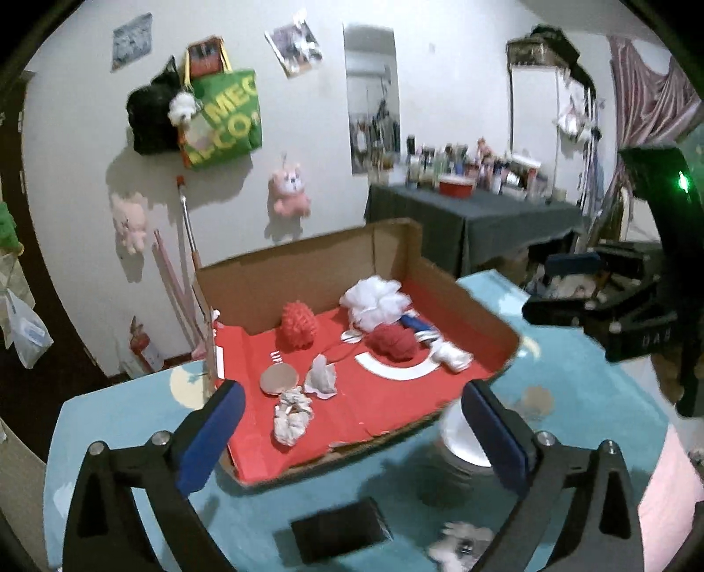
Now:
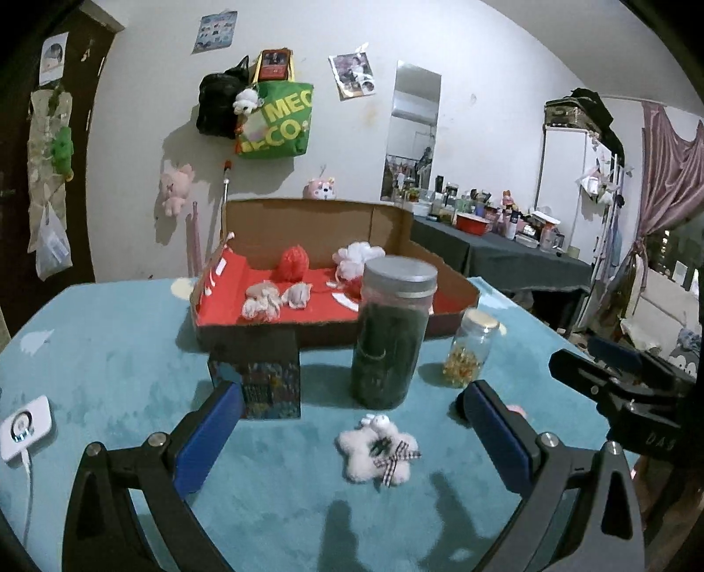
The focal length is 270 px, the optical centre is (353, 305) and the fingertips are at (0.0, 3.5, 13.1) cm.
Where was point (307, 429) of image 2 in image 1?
[398, 551]
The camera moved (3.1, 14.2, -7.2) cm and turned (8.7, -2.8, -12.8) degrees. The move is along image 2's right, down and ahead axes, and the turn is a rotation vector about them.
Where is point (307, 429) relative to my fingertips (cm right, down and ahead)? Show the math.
Match in image 1: (398, 551)
Lens distortion: too large to triangulate
Estimated depth ≈ 19.7 cm
Right of the camera ≈ -3.6 cm
Down from the camera ≈ 9.9 cm
Offset = (right, down, depth) − fingertips = (-3.6, 9.9, 19.7) − (0.0, 3.5, 13.1) = (-3.6, 6.4, 6.6) cm
Between the fingers? no
